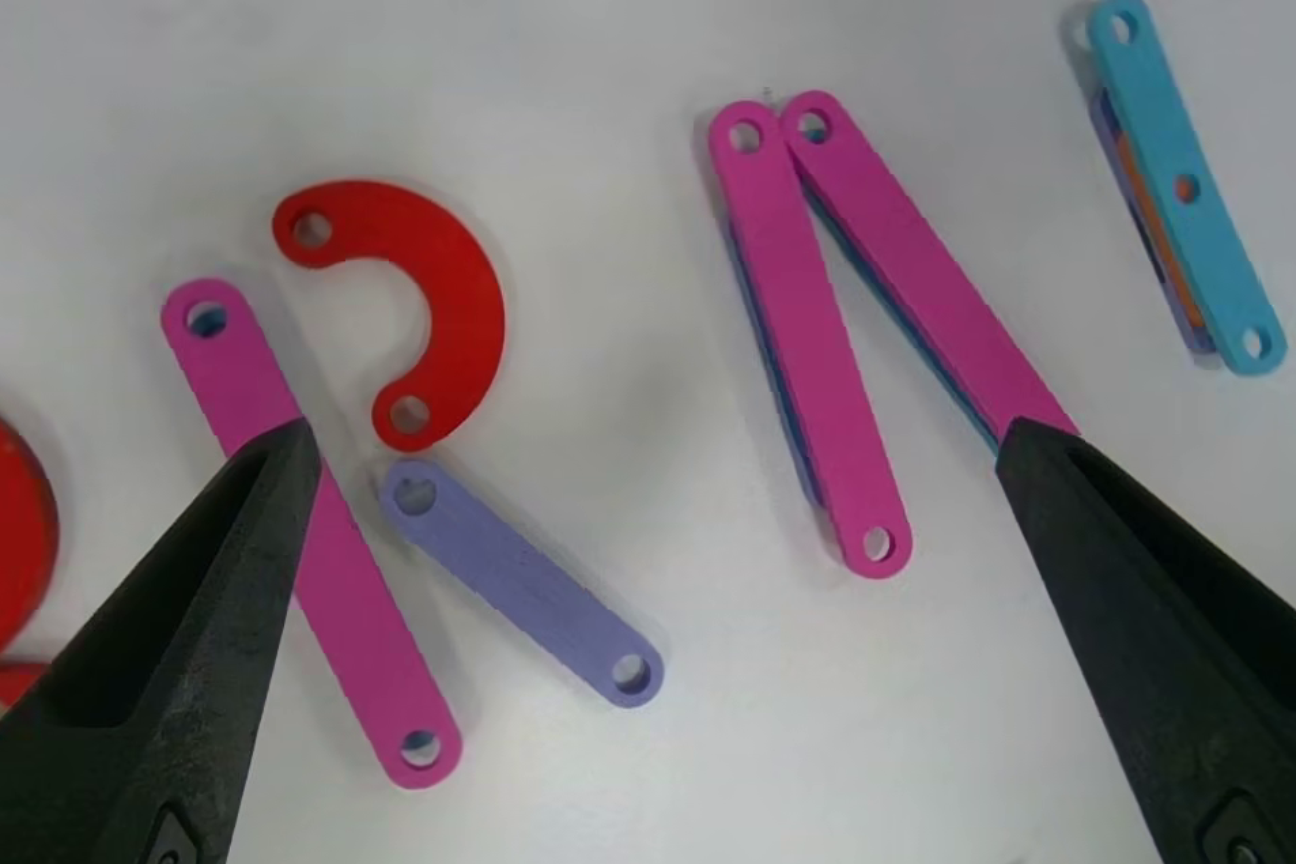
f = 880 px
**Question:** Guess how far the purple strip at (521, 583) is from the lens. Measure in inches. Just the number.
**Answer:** 8.7

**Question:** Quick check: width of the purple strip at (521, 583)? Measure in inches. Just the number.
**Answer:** 0.7

